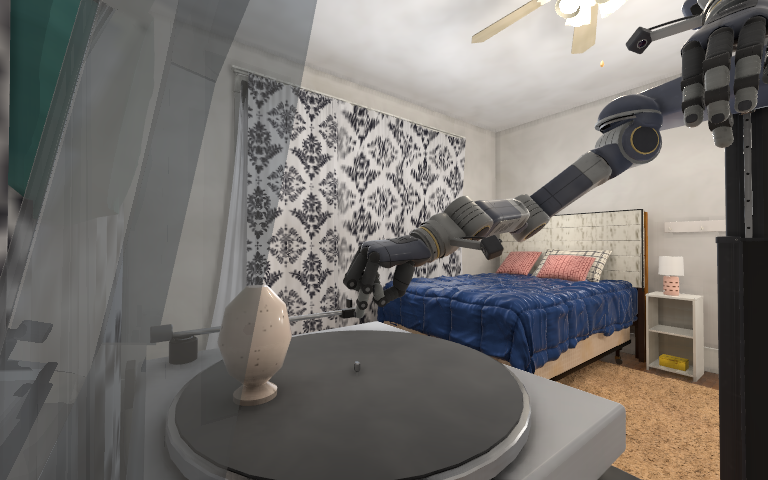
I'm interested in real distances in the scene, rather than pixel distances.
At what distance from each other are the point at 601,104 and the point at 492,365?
3.877 m

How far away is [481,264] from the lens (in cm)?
400.9

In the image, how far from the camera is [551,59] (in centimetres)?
254.9

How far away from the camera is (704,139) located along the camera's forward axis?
8.599ft

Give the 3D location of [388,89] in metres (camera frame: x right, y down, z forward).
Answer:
(0.043, -1.437, 3.052)

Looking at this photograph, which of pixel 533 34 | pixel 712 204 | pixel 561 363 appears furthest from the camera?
pixel 712 204

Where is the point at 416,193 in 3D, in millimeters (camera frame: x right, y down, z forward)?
(331, -474, 3261)

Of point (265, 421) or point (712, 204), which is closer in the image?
point (265, 421)

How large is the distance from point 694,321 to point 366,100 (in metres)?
3.210

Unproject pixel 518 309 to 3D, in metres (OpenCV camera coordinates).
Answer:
(0.755, 0.390, 1.796)

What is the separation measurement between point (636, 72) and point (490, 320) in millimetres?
2588

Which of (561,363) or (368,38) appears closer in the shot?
(561,363)

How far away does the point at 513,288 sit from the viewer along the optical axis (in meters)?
2.314

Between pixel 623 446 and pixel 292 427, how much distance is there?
0.266 meters

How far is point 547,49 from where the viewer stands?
7.936 feet

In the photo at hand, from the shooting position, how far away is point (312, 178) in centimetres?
260.0

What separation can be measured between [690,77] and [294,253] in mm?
2407

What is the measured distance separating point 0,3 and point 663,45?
11.251 feet

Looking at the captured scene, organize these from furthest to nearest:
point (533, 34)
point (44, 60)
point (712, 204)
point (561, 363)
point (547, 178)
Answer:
point (547, 178) → point (712, 204) → point (533, 34) → point (561, 363) → point (44, 60)

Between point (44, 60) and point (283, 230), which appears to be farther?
point (283, 230)

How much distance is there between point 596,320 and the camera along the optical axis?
7.547 ft

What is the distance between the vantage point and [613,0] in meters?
1.494

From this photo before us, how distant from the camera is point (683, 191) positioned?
2720 mm
